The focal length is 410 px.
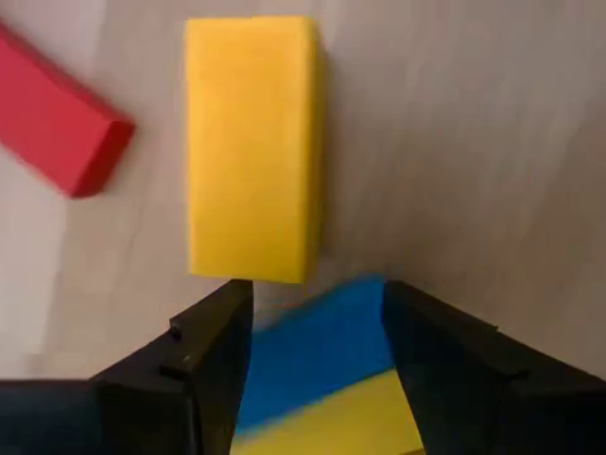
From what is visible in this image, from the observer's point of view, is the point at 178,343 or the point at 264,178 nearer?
the point at 178,343

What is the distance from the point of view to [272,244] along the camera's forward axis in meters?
0.09

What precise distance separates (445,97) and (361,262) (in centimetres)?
5.0

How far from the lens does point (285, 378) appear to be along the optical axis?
118 mm

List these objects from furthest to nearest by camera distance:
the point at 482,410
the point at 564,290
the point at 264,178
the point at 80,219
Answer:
1. the point at 80,219
2. the point at 564,290
3. the point at 264,178
4. the point at 482,410

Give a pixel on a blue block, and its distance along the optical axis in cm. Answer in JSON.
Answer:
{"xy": [313, 348], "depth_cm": 11.7}

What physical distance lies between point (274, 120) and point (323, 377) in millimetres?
73

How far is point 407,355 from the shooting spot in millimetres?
97

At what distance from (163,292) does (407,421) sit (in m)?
0.09

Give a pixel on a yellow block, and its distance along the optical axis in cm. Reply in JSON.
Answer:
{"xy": [253, 149], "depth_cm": 9.1}

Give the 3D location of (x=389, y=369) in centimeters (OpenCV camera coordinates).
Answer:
(2.4, 4.0, 11.6)

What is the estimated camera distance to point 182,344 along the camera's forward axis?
70 mm

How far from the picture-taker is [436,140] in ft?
0.37

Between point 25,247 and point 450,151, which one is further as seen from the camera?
point 25,247

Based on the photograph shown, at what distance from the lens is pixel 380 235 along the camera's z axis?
0.12 m

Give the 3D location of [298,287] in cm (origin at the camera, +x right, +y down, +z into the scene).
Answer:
(-0.1, 1.8, 12.5)

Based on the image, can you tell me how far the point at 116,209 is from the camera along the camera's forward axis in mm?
131

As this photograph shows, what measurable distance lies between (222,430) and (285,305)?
0.06m

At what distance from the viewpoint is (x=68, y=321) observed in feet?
0.47
